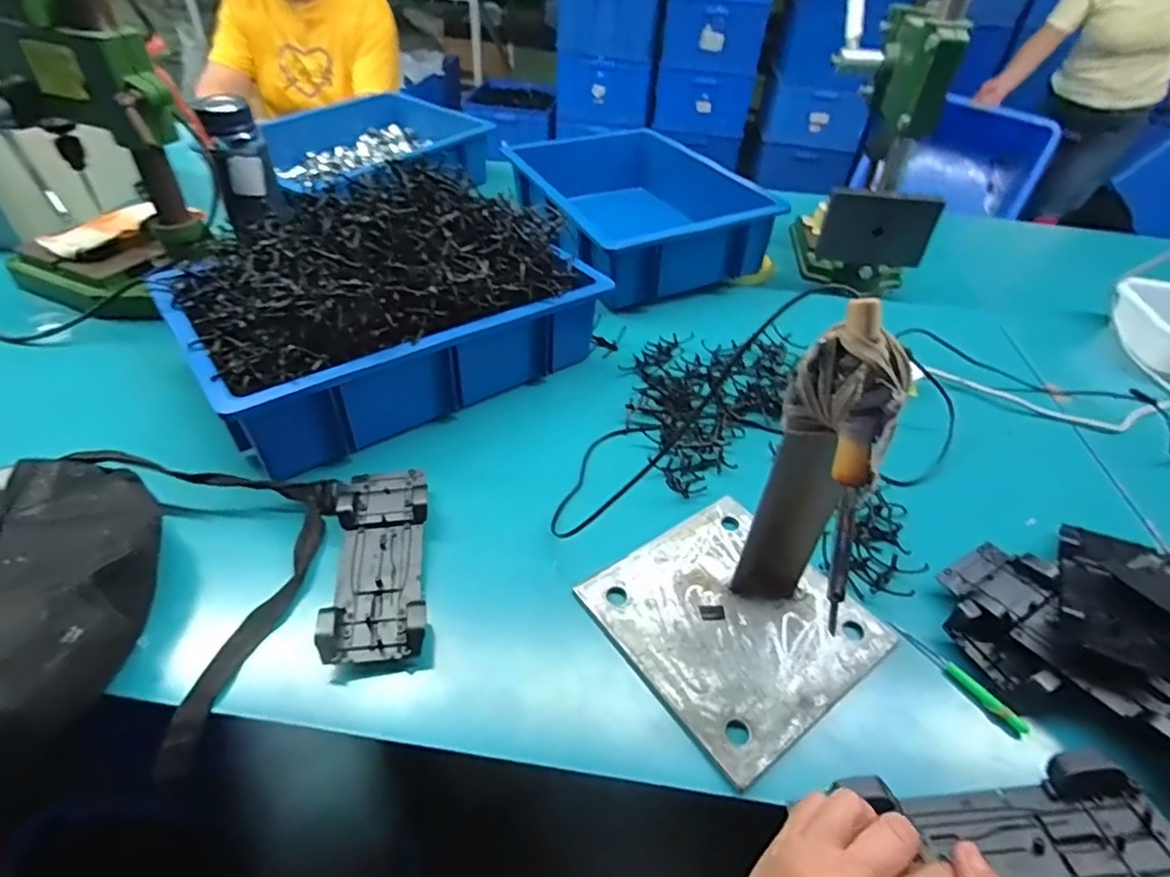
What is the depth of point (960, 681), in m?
0.470
